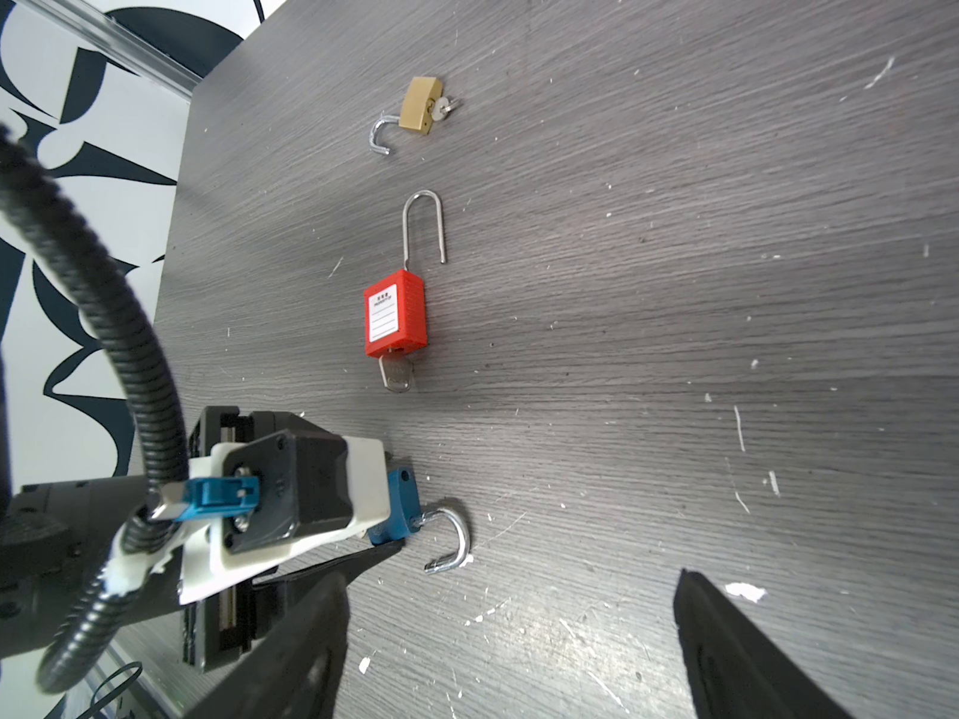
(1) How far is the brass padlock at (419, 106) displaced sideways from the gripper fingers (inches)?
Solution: 2.6 inches left
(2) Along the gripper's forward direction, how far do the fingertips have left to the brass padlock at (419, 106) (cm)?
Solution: 27.7 centimetres
